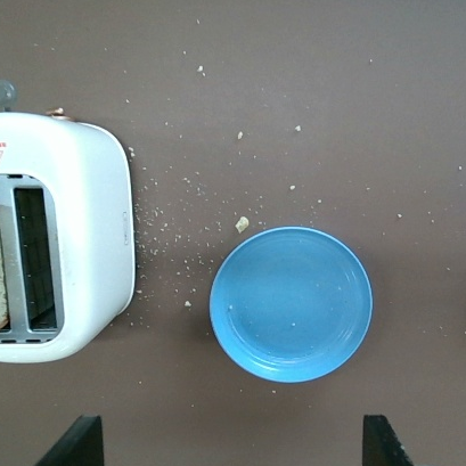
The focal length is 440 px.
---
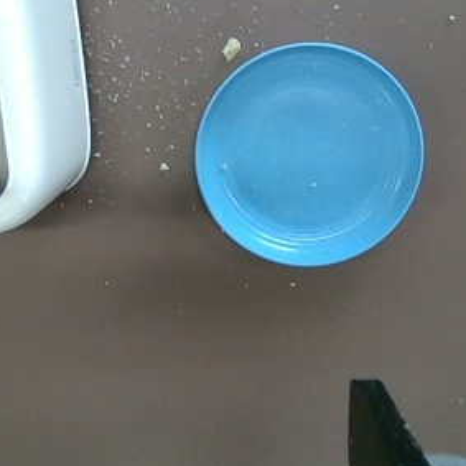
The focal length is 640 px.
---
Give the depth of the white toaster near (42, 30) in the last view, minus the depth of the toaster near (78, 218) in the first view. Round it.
7 centimetres
